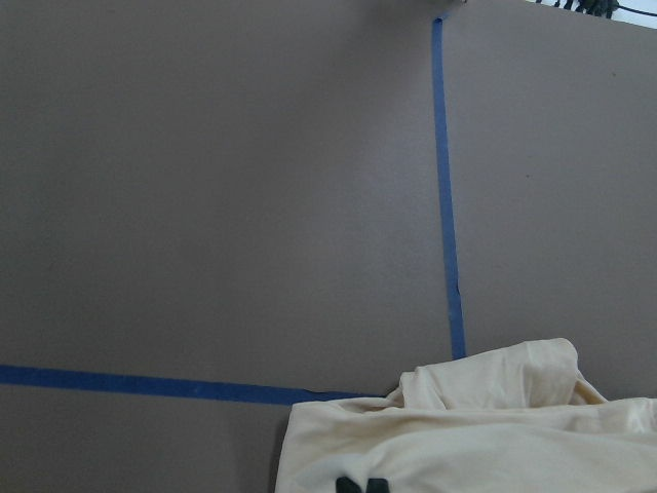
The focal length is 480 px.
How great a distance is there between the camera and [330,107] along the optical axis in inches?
15.08

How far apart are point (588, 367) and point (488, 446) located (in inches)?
4.40

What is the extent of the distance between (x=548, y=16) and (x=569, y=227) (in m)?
0.24

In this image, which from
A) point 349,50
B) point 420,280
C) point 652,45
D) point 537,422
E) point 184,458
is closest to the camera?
point 184,458

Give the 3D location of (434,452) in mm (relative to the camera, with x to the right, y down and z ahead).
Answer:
(58, 112, 262)

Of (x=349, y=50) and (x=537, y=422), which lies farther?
(x=349, y=50)

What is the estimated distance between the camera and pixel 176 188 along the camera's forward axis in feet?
1.08

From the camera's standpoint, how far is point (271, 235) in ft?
1.08

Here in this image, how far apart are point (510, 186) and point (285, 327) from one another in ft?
0.71

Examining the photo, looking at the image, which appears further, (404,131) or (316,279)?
(404,131)

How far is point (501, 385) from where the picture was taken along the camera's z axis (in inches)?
11.91

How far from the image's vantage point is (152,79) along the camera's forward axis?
1.195ft

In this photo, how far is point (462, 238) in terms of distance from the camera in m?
0.36

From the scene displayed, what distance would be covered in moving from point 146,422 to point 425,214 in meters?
0.23

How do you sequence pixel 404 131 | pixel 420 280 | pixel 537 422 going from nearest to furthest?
pixel 537 422, pixel 420 280, pixel 404 131

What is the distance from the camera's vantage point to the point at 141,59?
37.0 centimetres

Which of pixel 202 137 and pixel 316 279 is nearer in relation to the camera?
pixel 316 279

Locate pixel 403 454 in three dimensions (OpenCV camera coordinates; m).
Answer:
(0.041, 0.111, 0.259)

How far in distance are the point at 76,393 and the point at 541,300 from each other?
31.0 centimetres

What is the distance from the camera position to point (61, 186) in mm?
316

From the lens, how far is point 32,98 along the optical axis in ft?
1.11

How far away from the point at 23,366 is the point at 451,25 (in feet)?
1.44

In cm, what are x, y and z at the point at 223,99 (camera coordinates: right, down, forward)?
(-8.2, -11.6, 36.8)
